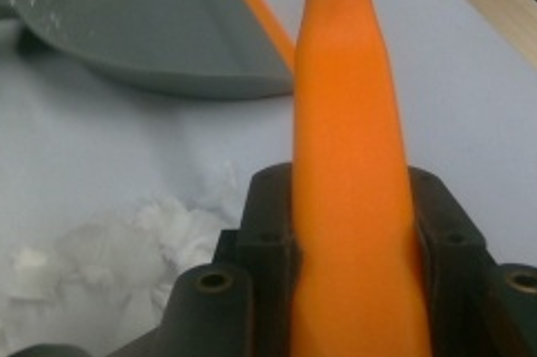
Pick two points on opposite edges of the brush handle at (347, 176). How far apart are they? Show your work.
Actual size: about 2.1 cm
Endpoints: (293, 178), (409, 175)
Size in the image = sqrt((409 - 293)^2 + (178 - 175)^2) = 116 px
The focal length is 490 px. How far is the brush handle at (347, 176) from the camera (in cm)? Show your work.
Depth = focal length * actual size / size in the image = 490 * 2.1 / 116 = 8.9 cm
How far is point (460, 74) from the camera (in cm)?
31.6
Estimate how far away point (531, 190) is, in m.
0.259
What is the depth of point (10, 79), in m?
0.262
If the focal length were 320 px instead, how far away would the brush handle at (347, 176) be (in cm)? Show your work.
Depth = focal length * actual size / size in the image = 320 * 2.1 / 116 = 5.8 cm
